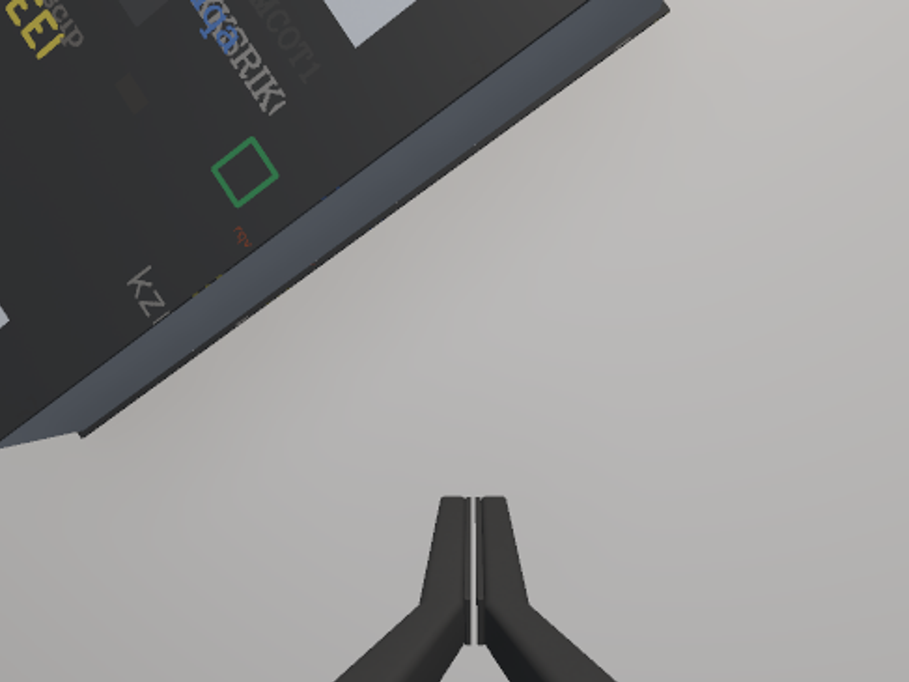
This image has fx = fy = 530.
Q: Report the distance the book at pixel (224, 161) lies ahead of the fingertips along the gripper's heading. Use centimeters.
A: 1.8 cm
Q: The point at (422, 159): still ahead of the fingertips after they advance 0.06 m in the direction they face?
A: no
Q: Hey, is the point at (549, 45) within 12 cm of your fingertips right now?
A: yes
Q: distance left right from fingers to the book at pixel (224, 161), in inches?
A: left: 2.0 in
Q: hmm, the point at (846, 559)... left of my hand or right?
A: right
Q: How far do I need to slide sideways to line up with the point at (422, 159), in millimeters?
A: left: 12 mm
